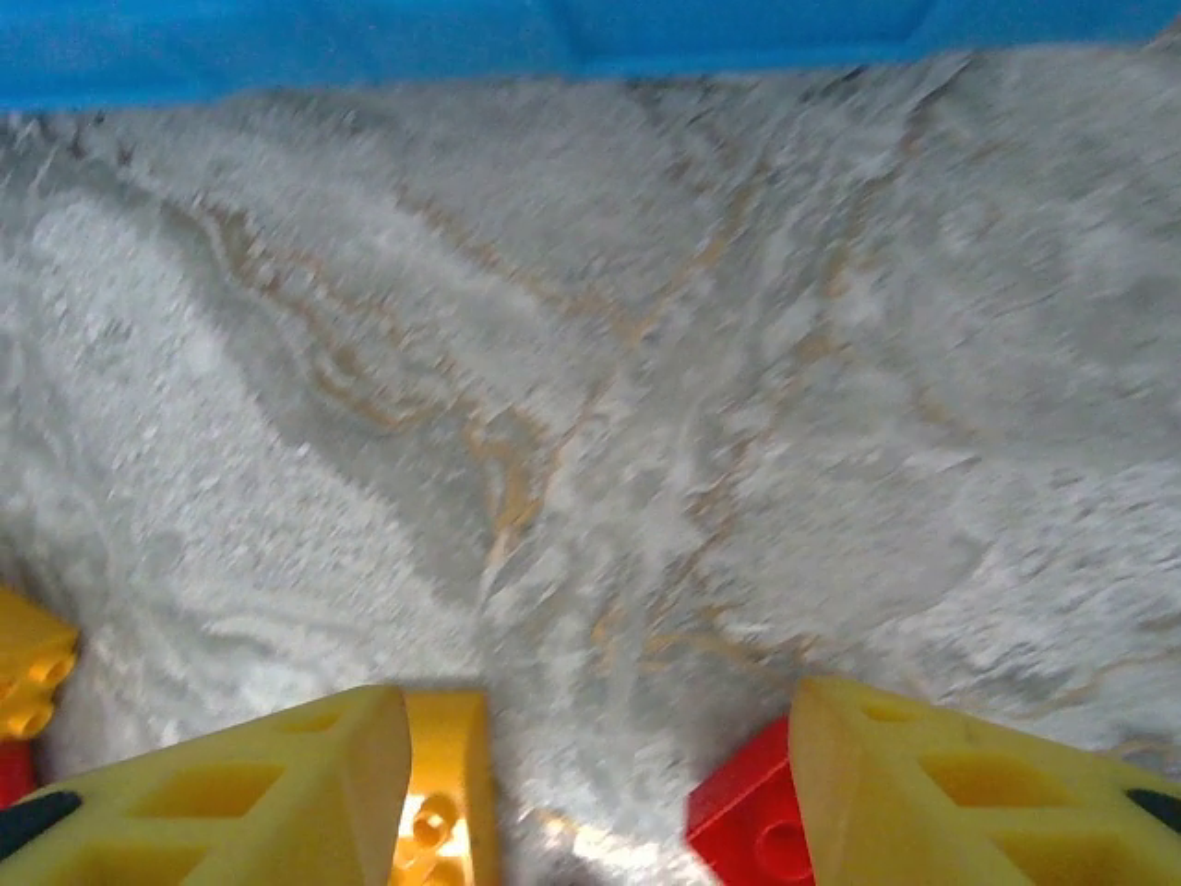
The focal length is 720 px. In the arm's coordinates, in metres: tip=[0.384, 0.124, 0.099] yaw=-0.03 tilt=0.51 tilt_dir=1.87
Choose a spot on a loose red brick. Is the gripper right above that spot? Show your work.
Loose red brick: pixel (746, 831)
Going straight down, the gripper lands at: (659, 602)
Offset right in the image ~ 0.019 m
Offset up in the image ~ -0.044 m
Image right, in the arm's axes = (cos(yaw), sin(yaw)) = (cos(-0.03), sin(-0.03)) = (1.000, -0.030)
Image up, in the arm's axes = (-sin(yaw), cos(yaw)) = (0.030, 1.000)
Move = offset right * image right + offset up * image up = 0.019 * (1.000, -0.030) + (-0.044) * (0.030, 1.000) = (0.018, -0.045) m
Goal = tip + move = (0.384, 0.124) + (0.018, -0.045) = (0.402, 0.079) m
Distance to move = sqrt(0.018**2 + (-0.045)**2) = 0.048 m
Lined up (within 0.02 m)? 0.048 >= 0.02, so no
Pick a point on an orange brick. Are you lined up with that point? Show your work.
Orange brick: pixel (443, 778)
Going straight down, the gripper lands at: (659, 602)
Offset right in the image ~ -0.049 m
Offset up in the image ~ -0.038 m
Image right, in the arm's axes = (cos(yaw), sin(yaw)) = (cos(-0.03), sin(-0.03)) = (1.000, -0.030)
Image up, in the arm's axes = (-sin(yaw), cos(yaw)) = (0.030, 1.000)
Move = offset right * image right + offset up * image up = -0.049 * (1.000, -0.030) + (-0.038) * (0.030, 1.000) = (-0.050, -0.037) m
Goal = tip + move = (0.384, 0.124) + (-0.050, -0.037) = (0.334, 0.087) m
Distance to move = sqrt((-0.050)**2 + (-0.037)**2) = 0.062 m
Lined up (within 0.02 m)? 0.062 >= 0.02, so no
